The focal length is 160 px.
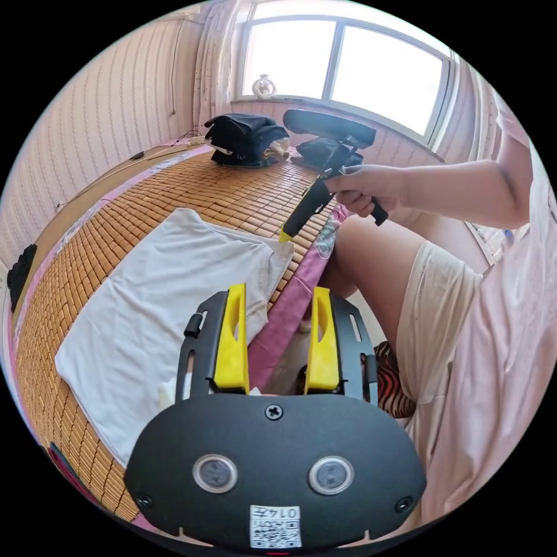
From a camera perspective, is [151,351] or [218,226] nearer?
[151,351]

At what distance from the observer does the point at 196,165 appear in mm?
516

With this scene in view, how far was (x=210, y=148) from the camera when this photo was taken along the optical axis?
69.6 cm

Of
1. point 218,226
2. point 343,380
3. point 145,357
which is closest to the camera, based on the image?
point 343,380

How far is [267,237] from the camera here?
11.78 inches

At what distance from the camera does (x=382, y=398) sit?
7.23 inches

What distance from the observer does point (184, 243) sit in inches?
10.55

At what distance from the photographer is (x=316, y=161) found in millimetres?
514

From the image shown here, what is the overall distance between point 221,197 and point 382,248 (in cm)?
38.4

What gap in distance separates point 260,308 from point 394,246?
0.768ft

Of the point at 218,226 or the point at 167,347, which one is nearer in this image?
the point at 167,347

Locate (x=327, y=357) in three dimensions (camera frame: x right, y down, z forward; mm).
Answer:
(22, 33, 69)

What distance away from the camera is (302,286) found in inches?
10.66

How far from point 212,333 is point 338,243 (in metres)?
0.34

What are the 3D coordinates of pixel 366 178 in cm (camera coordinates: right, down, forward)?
(11.1, -13.7, 16.7)

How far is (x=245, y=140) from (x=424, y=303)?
2.022 feet

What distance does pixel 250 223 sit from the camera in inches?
12.56

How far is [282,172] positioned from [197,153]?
1.843 feet

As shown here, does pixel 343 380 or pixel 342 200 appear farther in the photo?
pixel 342 200

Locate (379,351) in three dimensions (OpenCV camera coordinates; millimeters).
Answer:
(164, 109, 228)

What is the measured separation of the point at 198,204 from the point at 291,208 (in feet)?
0.75

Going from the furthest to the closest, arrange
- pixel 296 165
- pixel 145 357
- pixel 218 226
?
pixel 296 165, pixel 218 226, pixel 145 357

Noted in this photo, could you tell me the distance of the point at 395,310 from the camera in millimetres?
208
